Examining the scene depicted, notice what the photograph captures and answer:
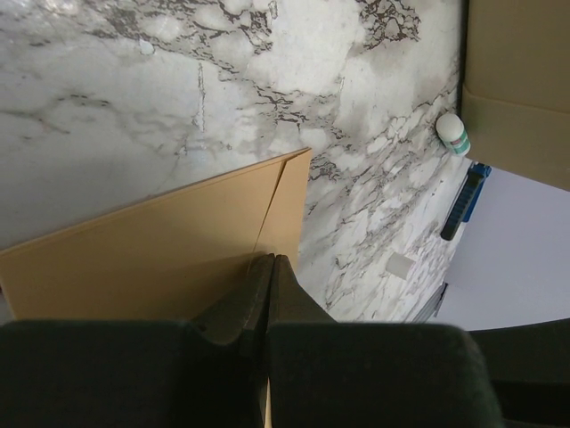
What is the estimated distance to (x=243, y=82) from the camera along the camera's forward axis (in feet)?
0.345

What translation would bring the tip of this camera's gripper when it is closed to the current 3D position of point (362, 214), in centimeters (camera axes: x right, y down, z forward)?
(5.4, -2.1, 7.5)

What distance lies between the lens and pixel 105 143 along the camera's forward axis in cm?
7.9

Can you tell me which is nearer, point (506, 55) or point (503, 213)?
point (506, 55)

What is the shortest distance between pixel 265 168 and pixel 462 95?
0.242 m

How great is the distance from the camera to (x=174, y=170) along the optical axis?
9.7cm

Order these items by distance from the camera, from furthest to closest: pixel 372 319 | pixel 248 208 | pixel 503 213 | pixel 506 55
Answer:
pixel 503 213
pixel 372 319
pixel 506 55
pixel 248 208

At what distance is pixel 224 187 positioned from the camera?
11.4cm

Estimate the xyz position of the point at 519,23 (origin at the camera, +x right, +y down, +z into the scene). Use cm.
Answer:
(13.8, -11.6, 20.6)

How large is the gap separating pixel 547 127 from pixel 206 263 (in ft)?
0.904

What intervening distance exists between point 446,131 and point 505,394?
215 mm

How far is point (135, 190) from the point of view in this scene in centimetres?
9.0

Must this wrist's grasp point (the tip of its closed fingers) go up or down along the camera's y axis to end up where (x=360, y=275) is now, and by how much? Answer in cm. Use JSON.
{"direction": "down", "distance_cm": 2.5}

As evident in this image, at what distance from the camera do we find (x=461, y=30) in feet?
0.796

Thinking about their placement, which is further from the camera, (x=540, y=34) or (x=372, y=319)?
(x=372, y=319)

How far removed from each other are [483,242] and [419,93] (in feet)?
1.986

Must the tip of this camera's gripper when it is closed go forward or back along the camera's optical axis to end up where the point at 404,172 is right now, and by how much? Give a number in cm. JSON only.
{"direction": "forward", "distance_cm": 11.3}

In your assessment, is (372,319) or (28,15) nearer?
(28,15)

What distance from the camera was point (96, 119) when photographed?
76 mm

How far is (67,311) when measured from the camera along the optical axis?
8.6 centimetres

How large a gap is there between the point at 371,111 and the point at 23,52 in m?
0.150

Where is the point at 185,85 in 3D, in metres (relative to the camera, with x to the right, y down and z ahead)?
(-0.027, -0.034, 0.090)

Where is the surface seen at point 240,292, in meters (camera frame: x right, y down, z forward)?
(-0.014, 0.021, 0.100)

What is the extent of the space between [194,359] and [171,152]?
0.219 feet

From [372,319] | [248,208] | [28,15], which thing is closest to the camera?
[28,15]

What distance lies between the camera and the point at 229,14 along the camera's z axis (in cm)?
9.2

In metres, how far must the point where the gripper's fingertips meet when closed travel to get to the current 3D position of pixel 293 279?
0.036
